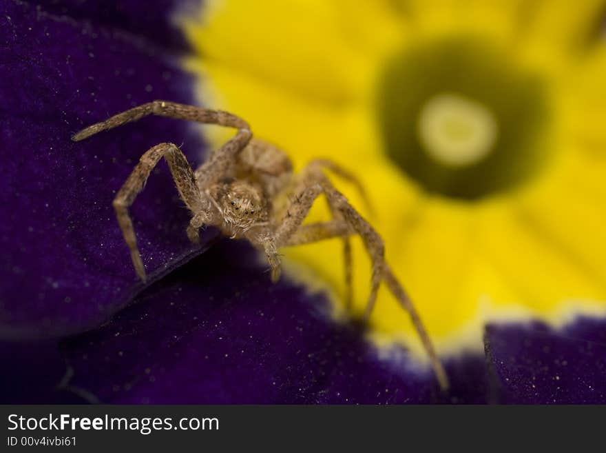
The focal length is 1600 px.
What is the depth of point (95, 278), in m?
0.036
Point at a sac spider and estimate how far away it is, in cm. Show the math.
Position in the image: (256, 200)
Edges: (99, 123), (446, 376)
Apparent size = sqrt((446 - 99)^2 + (376 - 123)^2) = 429 px
Real size: about 1.1 cm
Distance from the camera = focal length * real size / apparent size = 1600 * 1.1 / 429 = 4.1 cm
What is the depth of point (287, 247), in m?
0.041
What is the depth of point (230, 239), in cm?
4.1
